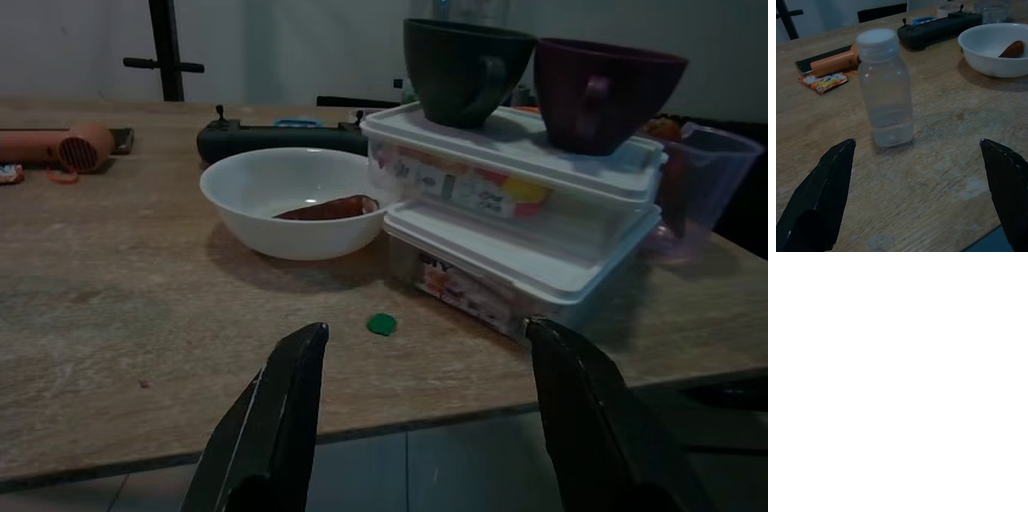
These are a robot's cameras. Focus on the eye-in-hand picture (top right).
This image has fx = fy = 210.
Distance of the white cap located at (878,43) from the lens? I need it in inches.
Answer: 7.1
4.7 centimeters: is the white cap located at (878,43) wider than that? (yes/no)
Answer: no
